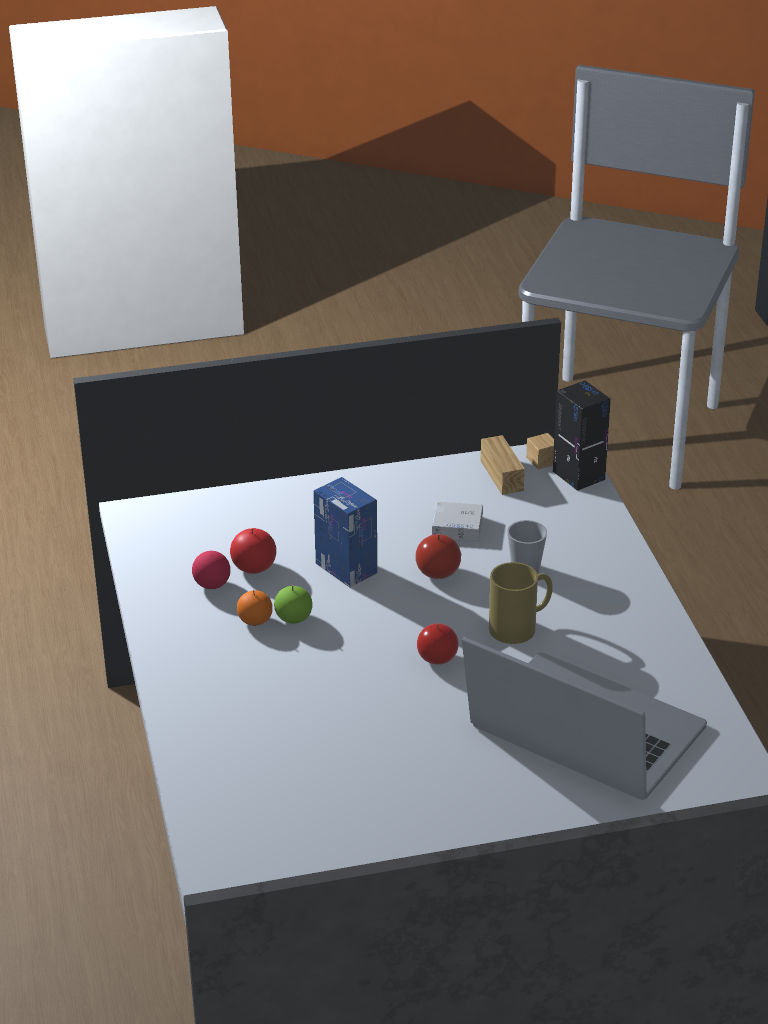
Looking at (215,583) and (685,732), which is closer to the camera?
(685,732)

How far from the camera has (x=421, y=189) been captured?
6161 mm

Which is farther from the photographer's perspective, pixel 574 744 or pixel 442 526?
pixel 442 526

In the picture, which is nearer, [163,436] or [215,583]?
[215,583]

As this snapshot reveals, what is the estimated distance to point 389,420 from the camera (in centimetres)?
405.8

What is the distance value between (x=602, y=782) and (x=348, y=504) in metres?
0.674

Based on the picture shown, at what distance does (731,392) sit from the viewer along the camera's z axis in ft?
17.093

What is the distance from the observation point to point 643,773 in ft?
10.015

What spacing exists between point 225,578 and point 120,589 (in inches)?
7.36

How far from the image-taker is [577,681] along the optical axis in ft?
10.866

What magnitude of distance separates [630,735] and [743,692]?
51.18 inches

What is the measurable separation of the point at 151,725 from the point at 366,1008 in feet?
1.989

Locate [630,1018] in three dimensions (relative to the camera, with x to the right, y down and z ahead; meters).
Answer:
(0.369, 0.758, 3.062)

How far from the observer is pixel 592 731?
306.0cm

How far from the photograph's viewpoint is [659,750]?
3.174 meters

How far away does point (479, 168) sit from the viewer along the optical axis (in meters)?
6.158

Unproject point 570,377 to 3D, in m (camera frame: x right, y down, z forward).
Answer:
(0.479, -0.346, 5.254)
